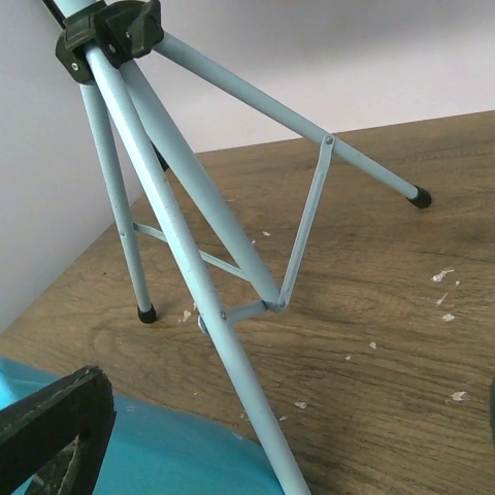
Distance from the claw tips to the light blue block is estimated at 4.9 inches.
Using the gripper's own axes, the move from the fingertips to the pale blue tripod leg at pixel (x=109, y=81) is 3.9 inches left, 2.4 inches up and 6.0 inches forward.
